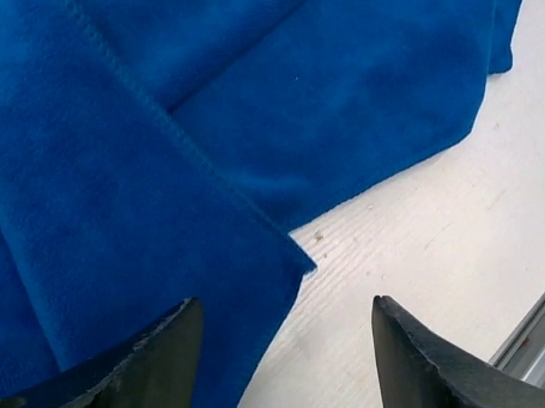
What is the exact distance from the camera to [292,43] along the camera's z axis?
223 millimetres

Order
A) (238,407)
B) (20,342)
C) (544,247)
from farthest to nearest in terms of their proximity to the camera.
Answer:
(544,247) > (238,407) > (20,342)

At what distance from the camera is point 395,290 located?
0.227m

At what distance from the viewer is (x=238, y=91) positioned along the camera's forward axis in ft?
0.692

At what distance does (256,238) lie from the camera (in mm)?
203

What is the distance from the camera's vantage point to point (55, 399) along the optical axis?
0.076 meters

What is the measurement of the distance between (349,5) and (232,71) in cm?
7.3

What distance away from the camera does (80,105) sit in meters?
0.179

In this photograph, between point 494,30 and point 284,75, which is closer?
point 284,75

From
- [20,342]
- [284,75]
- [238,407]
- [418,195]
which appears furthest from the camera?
[418,195]

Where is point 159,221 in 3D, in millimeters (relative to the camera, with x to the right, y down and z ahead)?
(-44, 7, 189)

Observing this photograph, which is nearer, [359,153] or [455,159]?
[359,153]

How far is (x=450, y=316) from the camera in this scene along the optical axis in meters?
0.236

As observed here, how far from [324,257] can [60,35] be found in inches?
5.41

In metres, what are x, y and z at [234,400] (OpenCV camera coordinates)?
(-0.015, 0.079, 0.187)

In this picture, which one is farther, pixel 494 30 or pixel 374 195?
pixel 494 30

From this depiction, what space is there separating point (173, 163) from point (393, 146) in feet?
0.354

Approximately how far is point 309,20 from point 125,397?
0.193m

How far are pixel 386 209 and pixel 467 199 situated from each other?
5.5 centimetres

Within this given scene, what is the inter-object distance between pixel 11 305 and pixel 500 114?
26.5 cm

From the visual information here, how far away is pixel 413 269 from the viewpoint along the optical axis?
23.3 cm

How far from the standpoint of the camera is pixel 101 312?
175mm

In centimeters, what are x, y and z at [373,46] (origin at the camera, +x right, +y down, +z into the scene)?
(5.1, -7.9, 23.4)
